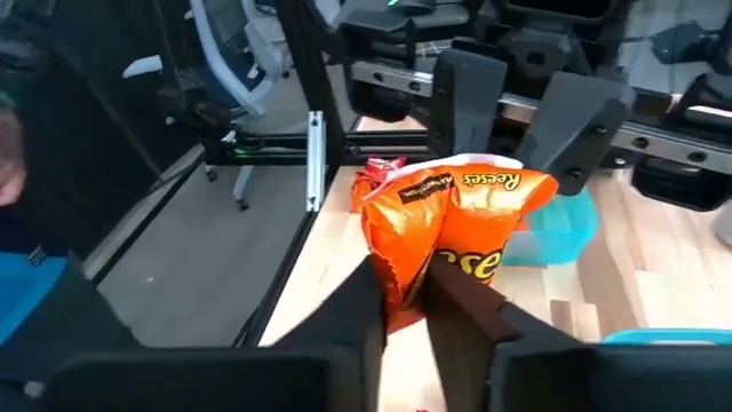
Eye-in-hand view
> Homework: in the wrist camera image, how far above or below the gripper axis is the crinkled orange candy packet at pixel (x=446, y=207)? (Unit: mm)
20 mm up.
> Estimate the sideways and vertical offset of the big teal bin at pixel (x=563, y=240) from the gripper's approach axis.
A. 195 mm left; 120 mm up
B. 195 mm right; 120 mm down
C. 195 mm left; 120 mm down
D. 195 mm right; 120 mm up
B
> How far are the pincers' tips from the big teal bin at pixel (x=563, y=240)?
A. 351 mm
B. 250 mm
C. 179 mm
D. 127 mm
A
